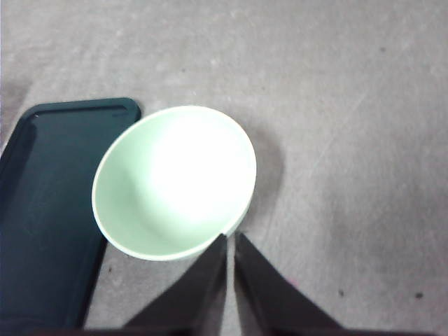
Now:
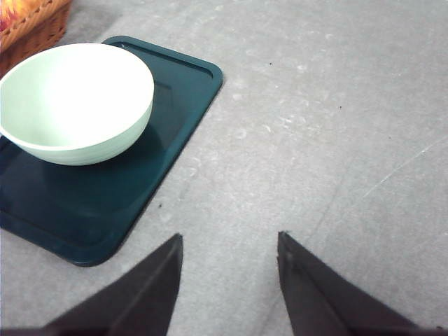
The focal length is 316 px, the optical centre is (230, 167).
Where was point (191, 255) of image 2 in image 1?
hidden
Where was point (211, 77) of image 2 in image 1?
[127, 111]
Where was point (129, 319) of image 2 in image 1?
on the gripper
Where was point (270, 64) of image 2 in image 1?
[183, 71]
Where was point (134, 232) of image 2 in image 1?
[91, 307]
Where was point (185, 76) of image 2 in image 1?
[103, 122]
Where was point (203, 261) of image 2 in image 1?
hidden
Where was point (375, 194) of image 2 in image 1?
[319, 170]
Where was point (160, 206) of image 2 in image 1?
[110, 270]
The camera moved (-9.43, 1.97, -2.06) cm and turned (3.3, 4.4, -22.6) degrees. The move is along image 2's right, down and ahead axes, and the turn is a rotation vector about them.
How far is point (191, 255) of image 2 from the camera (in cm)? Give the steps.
Match in image 1: hidden, so can't triangulate
Depth by eye ≈ 26.7 cm
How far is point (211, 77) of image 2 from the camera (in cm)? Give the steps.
Match in image 1: (127, 111)
Lens distortion: small
Without the rotation = (127, 111) rotated by (-3.3, -4.4, 22.6) degrees = (128, 88)
Shift in x = 128 − 211 = -83 px
Pixels from centre = 128 − 230 = -102 px
Depth = (focal length × move right − pixels from centre × move ahead) ÷ shift = (316 × (-9.43) − (-102) × (-2.06)) ÷ (-83) = (-2979.88 − 210.12) ÷ (-83) = -3190 ÷ (-83) = 38.4 cm
